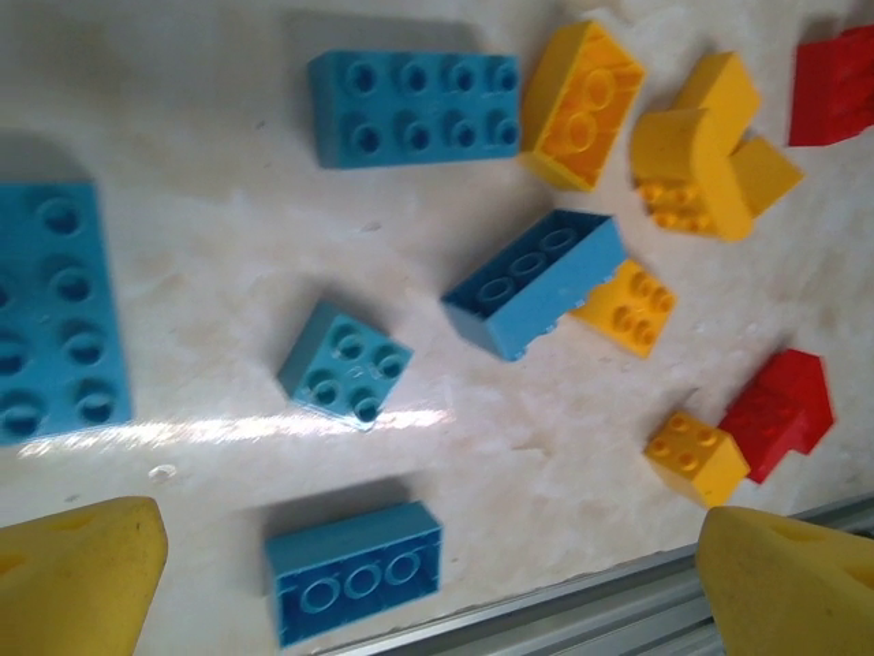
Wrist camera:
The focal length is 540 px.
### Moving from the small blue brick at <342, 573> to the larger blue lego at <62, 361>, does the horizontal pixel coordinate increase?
no

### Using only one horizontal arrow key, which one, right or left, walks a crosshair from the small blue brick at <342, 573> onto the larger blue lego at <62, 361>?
left

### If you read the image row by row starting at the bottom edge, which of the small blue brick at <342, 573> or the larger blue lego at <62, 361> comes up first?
the small blue brick

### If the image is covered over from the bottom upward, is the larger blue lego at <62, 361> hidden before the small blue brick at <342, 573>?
no

